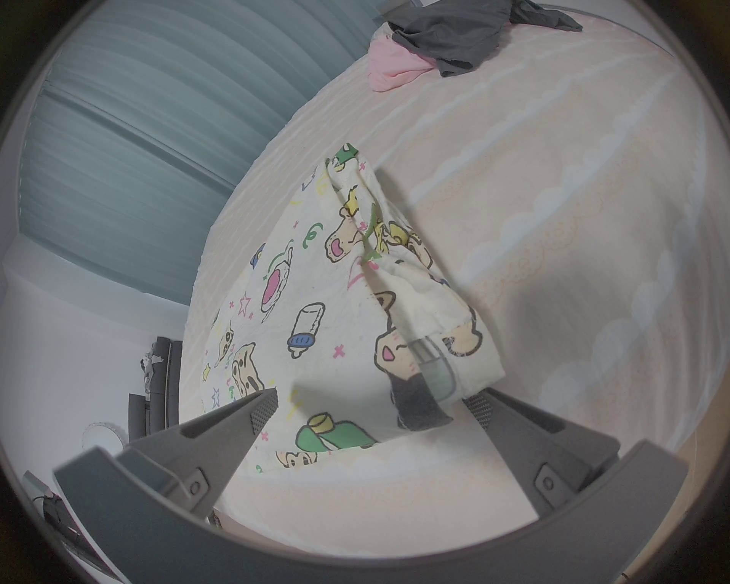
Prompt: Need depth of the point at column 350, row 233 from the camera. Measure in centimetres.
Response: 12.5 cm

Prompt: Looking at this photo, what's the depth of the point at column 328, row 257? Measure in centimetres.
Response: 12.7 cm

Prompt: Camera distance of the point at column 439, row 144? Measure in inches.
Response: 5.7 in

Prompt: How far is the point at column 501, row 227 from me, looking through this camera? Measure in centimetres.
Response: 9.9 cm

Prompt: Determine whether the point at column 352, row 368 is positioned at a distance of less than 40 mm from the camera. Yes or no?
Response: No

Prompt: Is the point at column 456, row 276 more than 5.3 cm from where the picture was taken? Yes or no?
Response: Yes

